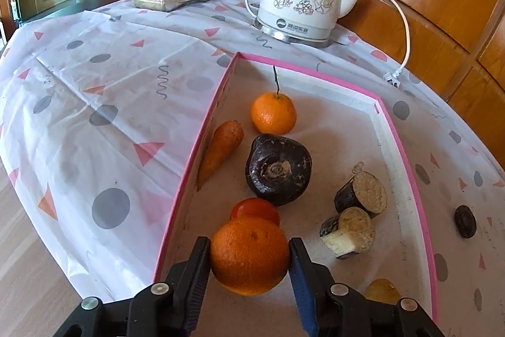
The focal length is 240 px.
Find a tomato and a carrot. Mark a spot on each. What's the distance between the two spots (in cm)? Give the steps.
Tomato: pixel (253, 207), depth ≈ 14.2 cm
Carrot: pixel (227, 138), depth ≈ 17.6 cm
Offset in the image plane ≈ 5.1 cm
Depth offset = 17.6 − 14.2 = 3.4 cm
Straight-line distance = √(offset in the image plane² + depth offset²) = √(5.1² + 3.4²) = 6.1 cm
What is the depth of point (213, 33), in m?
0.337
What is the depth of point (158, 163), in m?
0.175
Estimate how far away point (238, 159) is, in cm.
18.9
